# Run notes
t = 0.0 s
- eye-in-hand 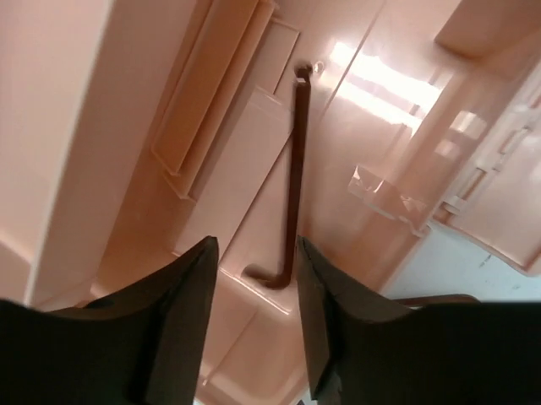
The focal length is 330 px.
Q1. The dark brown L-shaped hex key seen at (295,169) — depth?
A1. 26.4 centimeters

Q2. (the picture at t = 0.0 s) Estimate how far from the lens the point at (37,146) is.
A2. 16.9 centimeters

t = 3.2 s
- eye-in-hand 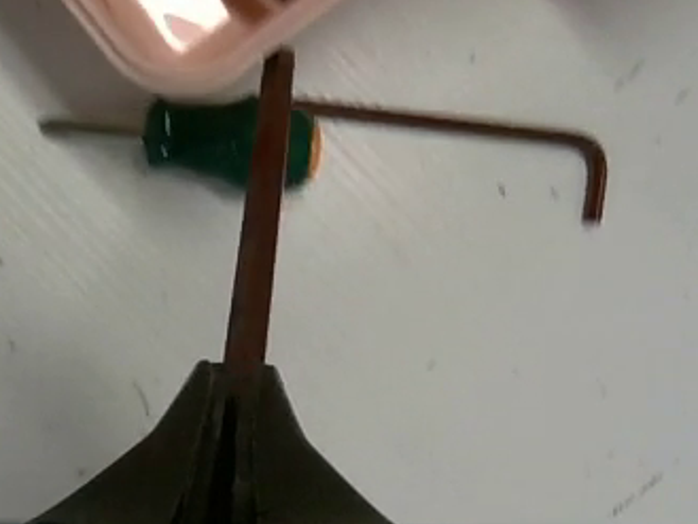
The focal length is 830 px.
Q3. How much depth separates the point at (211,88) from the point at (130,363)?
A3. 10.6 centimeters

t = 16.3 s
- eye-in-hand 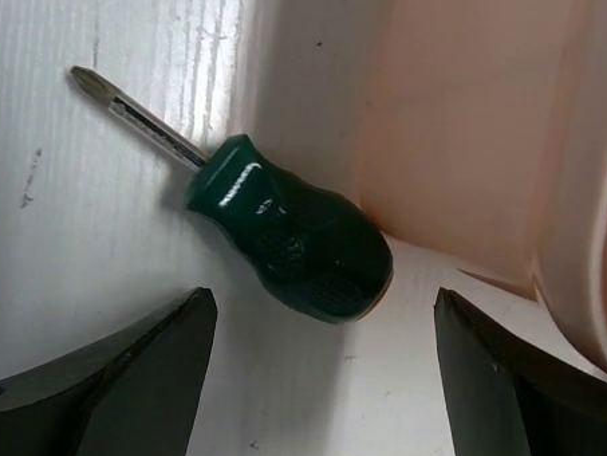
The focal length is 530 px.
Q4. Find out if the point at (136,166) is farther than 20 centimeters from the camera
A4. no

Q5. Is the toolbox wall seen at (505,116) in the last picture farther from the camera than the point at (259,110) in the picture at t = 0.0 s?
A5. no

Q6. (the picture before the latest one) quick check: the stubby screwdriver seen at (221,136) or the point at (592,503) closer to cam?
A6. the stubby screwdriver seen at (221,136)

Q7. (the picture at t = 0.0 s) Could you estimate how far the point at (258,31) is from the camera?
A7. 24.8 centimeters

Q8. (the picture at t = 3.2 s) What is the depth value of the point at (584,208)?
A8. 34.1 centimeters

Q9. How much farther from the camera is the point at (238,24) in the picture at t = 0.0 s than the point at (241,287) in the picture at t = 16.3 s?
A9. 8.8 centimeters

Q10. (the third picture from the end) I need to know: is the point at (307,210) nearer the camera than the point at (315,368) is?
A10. no

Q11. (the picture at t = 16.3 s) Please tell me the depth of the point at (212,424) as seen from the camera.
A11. 16.1 centimeters

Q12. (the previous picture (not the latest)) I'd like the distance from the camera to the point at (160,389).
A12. 30.9 centimeters

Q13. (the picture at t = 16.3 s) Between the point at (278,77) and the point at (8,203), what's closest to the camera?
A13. the point at (8,203)

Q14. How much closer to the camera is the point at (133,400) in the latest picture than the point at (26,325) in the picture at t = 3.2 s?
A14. 19.9 centimeters

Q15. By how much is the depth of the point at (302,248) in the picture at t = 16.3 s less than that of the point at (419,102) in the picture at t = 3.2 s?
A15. 18.7 centimeters

